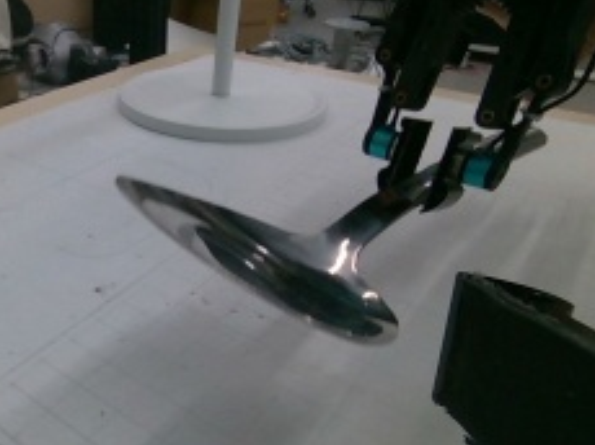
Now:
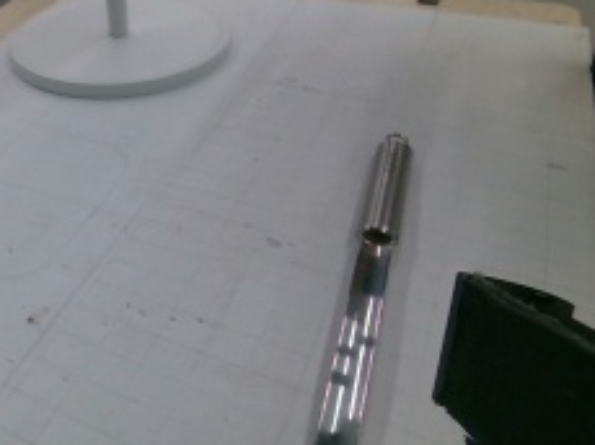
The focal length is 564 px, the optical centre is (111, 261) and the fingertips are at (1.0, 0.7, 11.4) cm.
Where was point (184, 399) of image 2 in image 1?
[235, 375]
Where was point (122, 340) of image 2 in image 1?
[182, 319]
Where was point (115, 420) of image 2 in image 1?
[162, 380]
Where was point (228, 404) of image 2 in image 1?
[279, 387]
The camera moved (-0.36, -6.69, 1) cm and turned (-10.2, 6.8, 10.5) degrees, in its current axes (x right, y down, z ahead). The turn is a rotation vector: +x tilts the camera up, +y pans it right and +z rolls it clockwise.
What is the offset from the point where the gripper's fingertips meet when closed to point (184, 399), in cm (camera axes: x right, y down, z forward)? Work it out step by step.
In image 1: (235, 375)
Lens distortion: small
With the camera's turn undone = (235, 375) rotated by (10.2, -6.8, -10.5) degrees = (174, 255)
Shift in y = 255 - 399 = -144 px
Pixels from centre = 255 - 261 = -6 px
Depth = (focal length * move down - pixels from centre * move ahead) / shift = (564 * (-6.69) - (-6) * 1) / (-144) = (-3773.16 - (-6)) / (-144) = -3767.16 / (-144) = 26.2 cm
Right of the camera = (x - centre x) * depth / focal length = (184 - 111) * 26.2 / 564 = 3.4 cm
Down from the camera = (y - centre y) * depth / focal length = (399 - 261) * 26.2 / 564 = 6.4 cm
From the fingertips = (right, down, depth) - fingertips = (3.4, 6.4, 26.2) - (1.0, 0.7, 11.4) = (2.4, 5.7, 14.8) cm
Is that point where the fingertips would close? no
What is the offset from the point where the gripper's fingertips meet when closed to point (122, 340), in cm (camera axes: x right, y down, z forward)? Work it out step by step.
In image 1: (182, 319)
Lens distortion: small
With the camera's turn undone = (182, 319) rotated by (10.2, -6.8, -10.5) degrees = (115, 211)
Shift in y = 211 - 340 = -129 px
Pixels from centre = 211 - 261 = -50 px
Depth = (focal length * move down - pixels from centre * move ahead) / shift = (564 * (-6.69) - (-50) * 1) / (-129) = (-3773.16 - (-50)) / (-129) = -3723.16 / (-129) = 28.9 cm
Right of the camera = (x - centre x) * depth / focal length = (122 - 111) * 28.9 / 564 = 0.6 cm
Down from the camera = (y - centre y) * depth / focal length = (340 - 261) * 28.9 / 564 = 4.0 cm
From the fingertips = (right, down, depth) - fingertips = (0.6, 4.0, 28.9) - (1.0, 0.7, 11.4) = (-0.4, 3.3, 17.5) cm
Is that point where the fingertips would close? no
